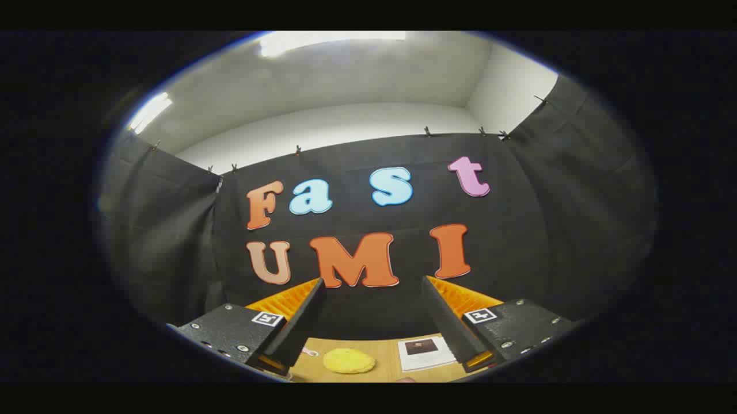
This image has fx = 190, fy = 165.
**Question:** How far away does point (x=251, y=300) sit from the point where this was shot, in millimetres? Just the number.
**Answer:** 773

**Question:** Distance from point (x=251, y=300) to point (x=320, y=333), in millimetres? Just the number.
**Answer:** 433

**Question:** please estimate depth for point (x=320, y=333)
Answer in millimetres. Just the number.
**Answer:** 707

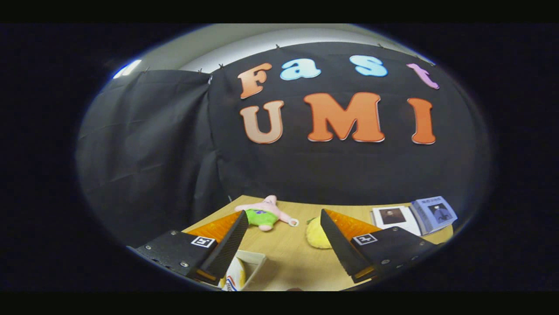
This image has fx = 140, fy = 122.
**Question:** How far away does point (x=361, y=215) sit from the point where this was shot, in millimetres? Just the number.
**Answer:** 519

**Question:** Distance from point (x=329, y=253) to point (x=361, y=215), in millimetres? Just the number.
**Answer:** 262

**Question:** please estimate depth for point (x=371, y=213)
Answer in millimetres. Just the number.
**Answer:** 507

